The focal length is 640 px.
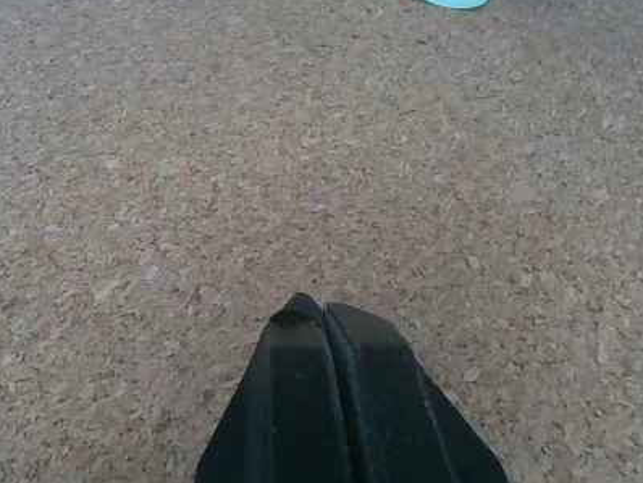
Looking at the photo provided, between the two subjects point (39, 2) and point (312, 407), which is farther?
point (39, 2)

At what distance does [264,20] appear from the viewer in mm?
184

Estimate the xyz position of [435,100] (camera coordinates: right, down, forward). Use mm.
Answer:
(27, -34, 158)

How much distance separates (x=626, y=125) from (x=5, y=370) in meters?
0.142

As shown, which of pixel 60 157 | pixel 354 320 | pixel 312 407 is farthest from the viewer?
pixel 60 157

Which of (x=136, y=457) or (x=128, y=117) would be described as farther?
(x=128, y=117)

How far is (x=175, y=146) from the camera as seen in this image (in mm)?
142

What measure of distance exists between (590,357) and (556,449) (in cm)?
1.9

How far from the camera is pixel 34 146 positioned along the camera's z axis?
0.141m

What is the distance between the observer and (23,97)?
154mm

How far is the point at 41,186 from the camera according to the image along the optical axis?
0.132m

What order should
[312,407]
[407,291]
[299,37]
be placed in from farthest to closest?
[299,37], [407,291], [312,407]

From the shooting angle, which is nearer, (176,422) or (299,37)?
(176,422)

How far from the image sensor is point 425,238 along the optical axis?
125mm

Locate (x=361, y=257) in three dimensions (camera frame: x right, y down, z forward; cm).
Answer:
(0.7, 0.3, 12.1)

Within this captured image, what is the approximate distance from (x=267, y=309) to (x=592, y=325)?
2.22 inches

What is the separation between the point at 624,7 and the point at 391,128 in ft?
0.308

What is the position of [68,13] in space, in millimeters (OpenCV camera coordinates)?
(-75, -68, 185)

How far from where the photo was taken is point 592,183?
0.138 metres

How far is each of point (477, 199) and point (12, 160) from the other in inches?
4.01

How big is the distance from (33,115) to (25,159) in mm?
17

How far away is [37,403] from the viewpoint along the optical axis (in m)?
0.097

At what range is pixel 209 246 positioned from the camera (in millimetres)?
122
